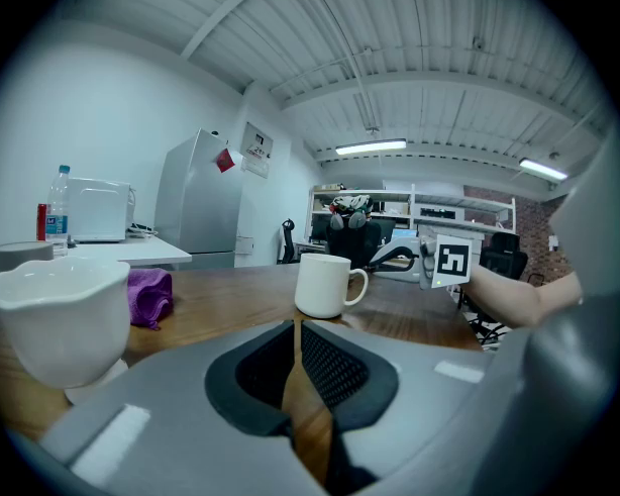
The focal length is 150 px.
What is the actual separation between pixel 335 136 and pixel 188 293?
3.46m

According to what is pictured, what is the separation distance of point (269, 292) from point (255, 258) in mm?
1840

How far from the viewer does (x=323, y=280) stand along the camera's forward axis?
22.7 cm

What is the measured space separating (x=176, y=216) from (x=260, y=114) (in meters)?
1.81

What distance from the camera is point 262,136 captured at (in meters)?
1.73

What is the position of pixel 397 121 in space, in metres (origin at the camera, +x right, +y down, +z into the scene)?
(1.498, -2.153, 1.963)

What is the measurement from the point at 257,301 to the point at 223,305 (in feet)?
0.20

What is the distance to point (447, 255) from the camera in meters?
0.20

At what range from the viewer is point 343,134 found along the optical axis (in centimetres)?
258.2

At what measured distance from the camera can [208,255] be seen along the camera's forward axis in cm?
100.6

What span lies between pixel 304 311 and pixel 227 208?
116.6 cm

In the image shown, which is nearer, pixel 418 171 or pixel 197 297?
pixel 197 297

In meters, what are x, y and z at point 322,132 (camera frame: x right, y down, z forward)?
(0.260, -2.270, 2.590)

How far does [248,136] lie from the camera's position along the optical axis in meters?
1.56

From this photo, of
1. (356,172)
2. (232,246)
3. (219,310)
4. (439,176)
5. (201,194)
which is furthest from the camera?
(356,172)

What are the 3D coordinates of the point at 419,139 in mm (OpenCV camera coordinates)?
(2151, -2116, 2254)

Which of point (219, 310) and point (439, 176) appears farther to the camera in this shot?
point (439, 176)

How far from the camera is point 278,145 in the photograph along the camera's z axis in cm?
206.2

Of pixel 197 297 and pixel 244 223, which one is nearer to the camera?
pixel 197 297

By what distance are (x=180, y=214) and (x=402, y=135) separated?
353.6cm

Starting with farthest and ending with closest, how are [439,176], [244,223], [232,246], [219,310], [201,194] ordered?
[439,176]
[244,223]
[232,246]
[201,194]
[219,310]

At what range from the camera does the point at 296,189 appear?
271.1cm

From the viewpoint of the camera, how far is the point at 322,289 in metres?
0.23
